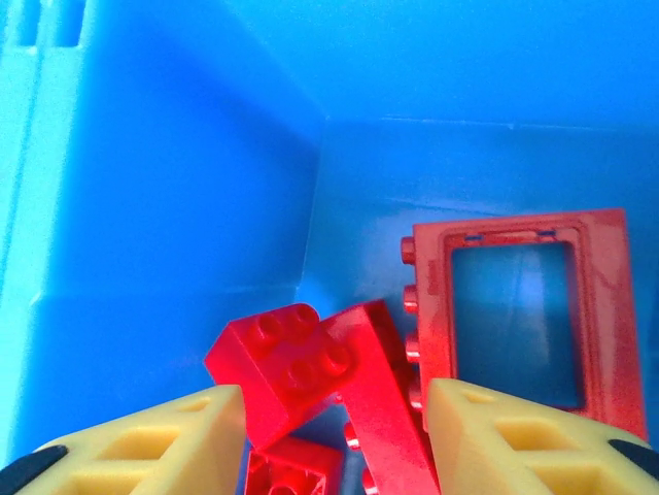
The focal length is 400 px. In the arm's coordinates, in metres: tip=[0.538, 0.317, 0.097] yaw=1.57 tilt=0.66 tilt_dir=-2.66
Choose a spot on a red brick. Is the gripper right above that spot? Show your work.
Red brick: at (278, 361)
Where the gripper would land: (374, 373)
Offset right in the image ≈ -0.021 m
Offset up in the image ≈ 0.006 m
Image right, in the arm's axes = (cos(yaw), sin(yaw)) = (cos(1.57), sin(1.57)) = (0.001, 1.000)
Image up, in the arm's axes = (-sin(yaw), cos(yaw)) = (-1.000, 0.001)
Move = offset right * image right + offset up * image up = -0.021 * (0.001, 1.000) + 0.006 * (-1.000, 0.001) = (-0.006, -0.021) m
Target = tip + move = (0.538, 0.317) + (-0.006, -0.021) = (0.532, 0.296) m
Length of the move = sqrt((-0.006)^2 + (-0.021)^2) = 0.022 m
Lined up (within 0.02 m)? 0.022 >= 0.02, so no
